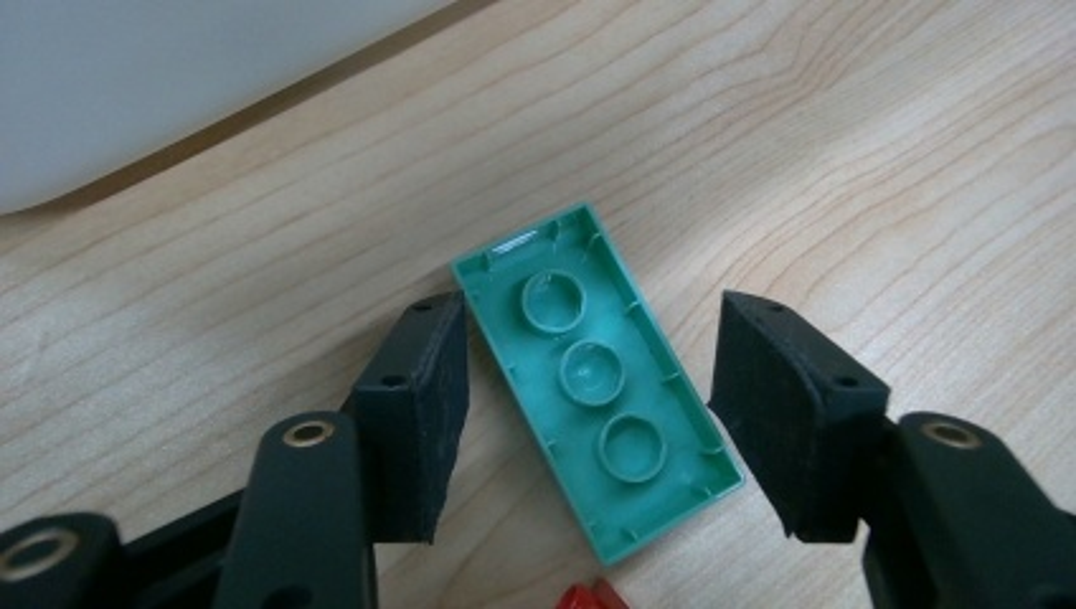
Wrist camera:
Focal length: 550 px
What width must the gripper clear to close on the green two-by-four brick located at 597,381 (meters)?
0.031 meters
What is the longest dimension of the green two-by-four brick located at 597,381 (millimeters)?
63 millimeters
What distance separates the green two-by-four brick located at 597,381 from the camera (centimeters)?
11.0 centimeters
